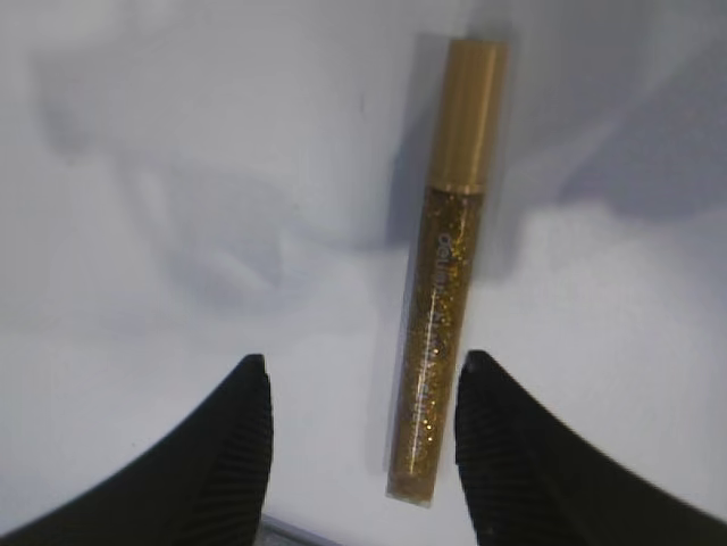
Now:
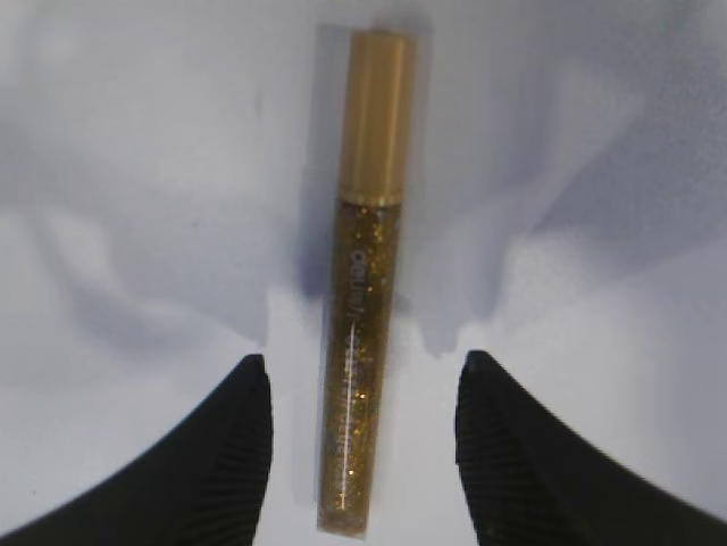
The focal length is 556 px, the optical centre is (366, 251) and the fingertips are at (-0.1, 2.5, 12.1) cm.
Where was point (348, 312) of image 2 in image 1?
[431, 289]
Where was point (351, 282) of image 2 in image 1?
[436, 262]
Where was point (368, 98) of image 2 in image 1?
[461, 97]
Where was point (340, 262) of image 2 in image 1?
[426, 243]
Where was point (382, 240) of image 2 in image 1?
[465, 225]
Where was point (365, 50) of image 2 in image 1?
[461, 57]
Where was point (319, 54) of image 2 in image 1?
[418, 59]
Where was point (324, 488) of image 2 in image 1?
[396, 454]
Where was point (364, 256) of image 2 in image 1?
[449, 239]
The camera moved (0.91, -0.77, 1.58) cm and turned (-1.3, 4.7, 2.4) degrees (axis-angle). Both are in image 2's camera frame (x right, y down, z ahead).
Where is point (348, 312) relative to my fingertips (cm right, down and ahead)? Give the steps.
In image 1: (431, 289)
Lens distortion: small
Corrected for the turn = (431, 289) rotated by (1.3, -4.7, -2.4) degrees = (386, 274)
Disparity in x = 386 − 348 = 38 px
Pixels from centre = 386 − 366 = 20 px
Depth = (focal length × move right − pixels from centre × move ahead) / disparity = (556 × 0.91 − 20 × 1.58) / 38 = (505.96 − 31.6) / 38 = 474.36 / 38 = 12.5 cm
Right of the camera = (x − centre x) × depth / focal length = (348 − 366) × 12.5 / 556 = -0.4 cm
Down from the camera = (y − centre y) × depth / focal length = (312 − 251) × 12.5 / 556 = 1.4 cm
Offset = (right, down, depth) − fingertips = (-0.4, 1.4, 12.5) − (-0.1, 2.5, 12.1) = (-0.3, -1.1, 0.4) cm
If I closed now, would that point be between the fingertips? maybe
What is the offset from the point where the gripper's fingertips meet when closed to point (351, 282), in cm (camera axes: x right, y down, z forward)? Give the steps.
In image 1: (436, 262)
Lens distortion: small
Corrected for the turn = (436, 262) rotated by (1.3, -4.7, -2.4) degrees = (390, 247)
Disparity in x = 390 − 351 = 39 px
Pixels from centre = 390 − 366 = 24 px
Depth = (focal length × move right − pixels from centre × move ahead) / disparity = (556 × 0.91 − 24 × 1.58) / 39 = (505.96 − 37.92) / 39 = 468.04 / 39 = 12.0 cm
Right of the camera = (x − centre x) × depth / focal length = (351 − 366) × 12.0 / 556 = -0.3 cm
Down from the camera = (y − centre y) × depth / focal length = (282 − 251) × 12.0 / 556 = 0.7 cm
Offset = (right, down, depth) − fingertips = (-0.3, 0.7, 12.0) − (-0.1, 2.5, 12.1) = (-0.2, -1.8, -0.1) cm
If I closed now, would that point be between the fingertips? maybe
